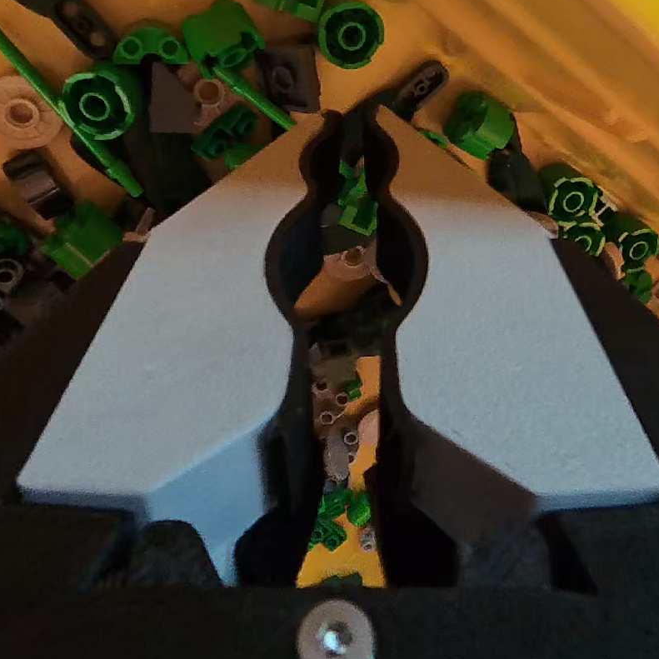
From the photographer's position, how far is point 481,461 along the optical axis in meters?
0.07

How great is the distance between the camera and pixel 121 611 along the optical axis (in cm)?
5.9

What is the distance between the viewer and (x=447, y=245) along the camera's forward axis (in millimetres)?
94

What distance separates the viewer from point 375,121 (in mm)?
119

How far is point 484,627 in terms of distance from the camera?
2.25 inches

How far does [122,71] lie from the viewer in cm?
13.8

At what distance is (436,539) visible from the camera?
0.808 ft

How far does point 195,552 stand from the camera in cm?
6.6
